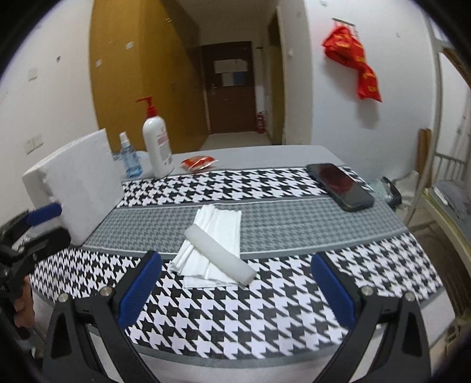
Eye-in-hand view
### Which is nearer to bumping into the bottom border of the picture: the long white foam strip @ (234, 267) or the dark phone?
the long white foam strip

### Placing cropped thumbnails of the dark phone and the long white foam strip side by side in their original left-to-right order, which would be at the right end, the long white foam strip or the dark phone?
the dark phone

### Would the claim 'the dark phone sits to the left of the long white foam strip from the camera's view' be a mistake?
yes

### If an editor dragged the two together until they overlapped, respecting occlusion by depth, which of the long white foam strip or the dark phone would stay fully visible?
the long white foam strip

### Pulled directly away from the camera, would the dark phone lead the way ahead of the long white foam strip?
yes

